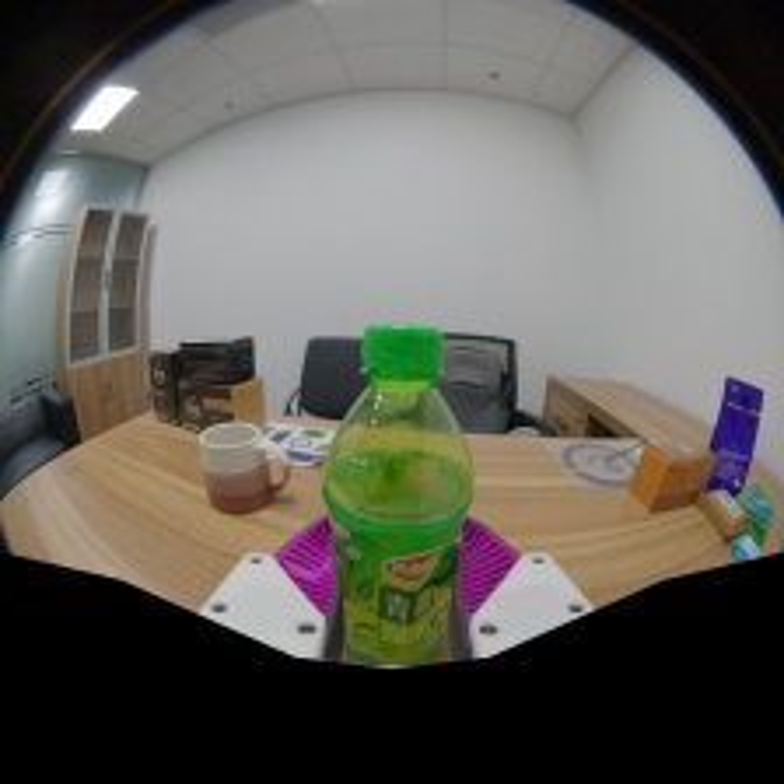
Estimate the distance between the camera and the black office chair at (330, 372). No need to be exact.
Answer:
Approximately 1439 mm
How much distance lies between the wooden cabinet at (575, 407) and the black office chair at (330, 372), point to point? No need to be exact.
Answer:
Approximately 1076 mm
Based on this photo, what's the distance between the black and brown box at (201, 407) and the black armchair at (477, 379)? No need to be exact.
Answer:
Approximately 938 mm
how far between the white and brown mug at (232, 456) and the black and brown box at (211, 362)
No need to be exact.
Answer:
Approximately 242 mm
